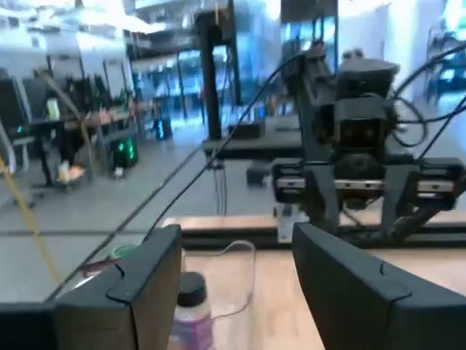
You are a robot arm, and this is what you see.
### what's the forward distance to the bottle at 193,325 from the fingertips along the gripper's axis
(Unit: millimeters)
202 mm

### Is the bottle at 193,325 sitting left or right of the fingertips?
left

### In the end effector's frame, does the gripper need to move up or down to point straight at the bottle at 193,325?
down

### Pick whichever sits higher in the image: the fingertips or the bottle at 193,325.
the fingertips

